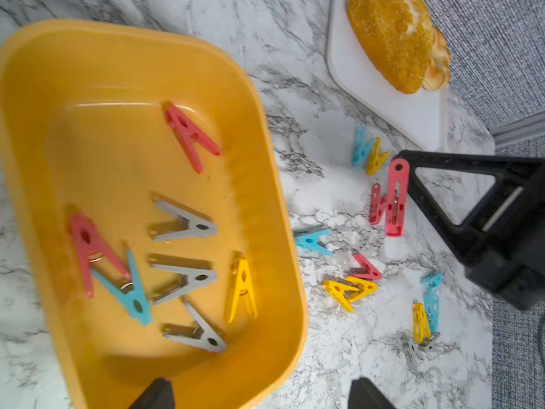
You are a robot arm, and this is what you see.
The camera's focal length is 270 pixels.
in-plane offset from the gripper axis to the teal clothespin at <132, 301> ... 3.5 inches left, 1.6 inches down
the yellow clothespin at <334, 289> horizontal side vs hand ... right
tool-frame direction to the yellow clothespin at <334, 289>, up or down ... down
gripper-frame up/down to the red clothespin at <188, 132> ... 2.4 inches up
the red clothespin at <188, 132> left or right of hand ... left
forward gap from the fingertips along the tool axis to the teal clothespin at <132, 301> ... 3.7 inches
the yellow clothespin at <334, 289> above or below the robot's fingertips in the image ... above
